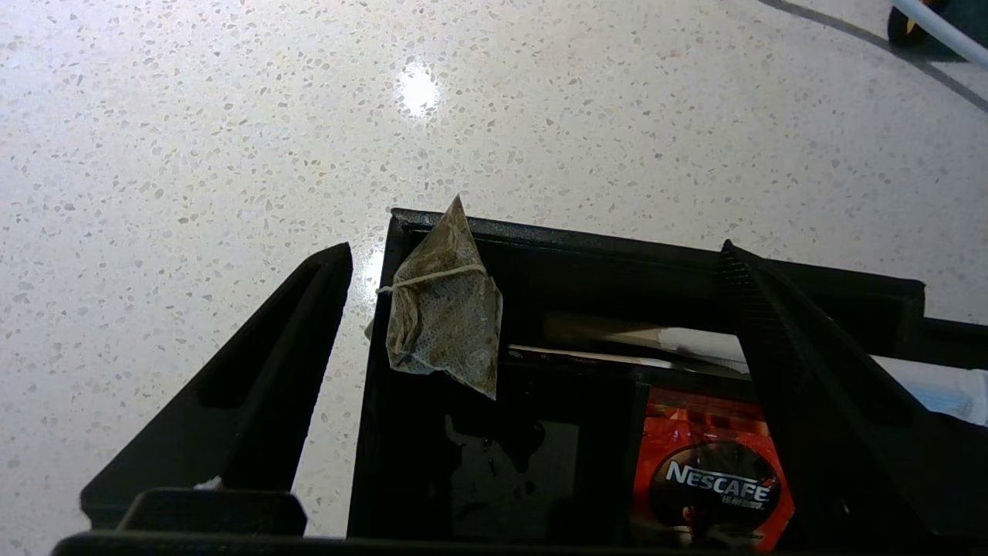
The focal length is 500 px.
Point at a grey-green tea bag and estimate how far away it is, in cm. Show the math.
Pixel: (444, 312)
Endpoints: (435, 370), (447, 208)
Size in the image = √((447 − 435)² + (370 − 208)²) = 162 px
Physical size ≈ 4.5 cm
Distance = focal length × physical size / size in the image = 500 × 4.5 / 162 = 13.9 cm
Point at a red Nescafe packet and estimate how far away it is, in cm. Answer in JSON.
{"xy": [710, 479], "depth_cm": 17.5}
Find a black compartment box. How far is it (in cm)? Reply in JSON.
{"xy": [587, 248], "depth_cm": 15.3}
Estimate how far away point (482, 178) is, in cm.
25.4
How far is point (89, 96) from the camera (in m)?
0.251
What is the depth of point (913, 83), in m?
0.278
